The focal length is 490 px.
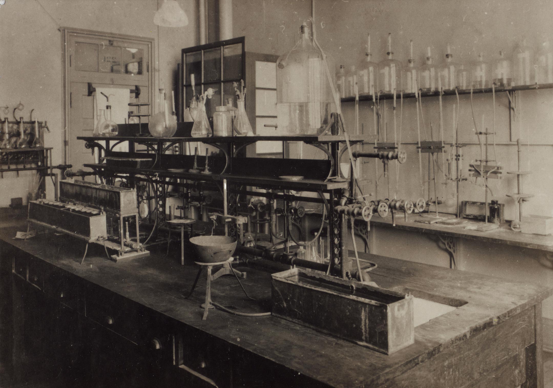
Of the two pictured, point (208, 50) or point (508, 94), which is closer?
point (508, 94)

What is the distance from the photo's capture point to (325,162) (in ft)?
8.02

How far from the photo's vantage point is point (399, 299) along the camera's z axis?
176 centimetres

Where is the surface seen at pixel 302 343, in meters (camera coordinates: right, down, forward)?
(0.09, 0.55, 1.77)

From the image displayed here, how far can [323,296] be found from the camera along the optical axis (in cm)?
182

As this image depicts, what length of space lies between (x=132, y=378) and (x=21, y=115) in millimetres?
3327

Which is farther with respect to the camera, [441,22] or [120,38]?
[120,38]

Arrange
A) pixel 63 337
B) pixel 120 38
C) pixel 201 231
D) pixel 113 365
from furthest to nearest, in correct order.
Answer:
pixel 120 38 > pixel 201 231 > pixel 63 337 > pixel 113 365

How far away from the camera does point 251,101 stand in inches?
213

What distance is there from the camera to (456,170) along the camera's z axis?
439 cm

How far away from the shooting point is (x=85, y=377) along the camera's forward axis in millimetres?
2918

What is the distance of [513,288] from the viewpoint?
2.34 meters

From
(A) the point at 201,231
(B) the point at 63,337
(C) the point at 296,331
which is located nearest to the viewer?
(C) the point at 296,331

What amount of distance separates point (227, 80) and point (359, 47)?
1.50 metres

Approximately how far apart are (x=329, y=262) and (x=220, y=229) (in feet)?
5.21

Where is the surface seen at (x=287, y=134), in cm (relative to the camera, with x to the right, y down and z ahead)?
(6, -33, 268)

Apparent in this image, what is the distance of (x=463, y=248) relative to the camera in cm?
403

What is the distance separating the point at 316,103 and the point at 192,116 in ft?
4.49

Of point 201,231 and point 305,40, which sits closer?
point 305,40

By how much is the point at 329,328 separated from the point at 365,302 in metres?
0.24

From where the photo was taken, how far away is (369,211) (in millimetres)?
2047

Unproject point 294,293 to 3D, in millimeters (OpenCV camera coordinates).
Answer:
(74, 399, 1946)

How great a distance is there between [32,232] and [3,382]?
116cm
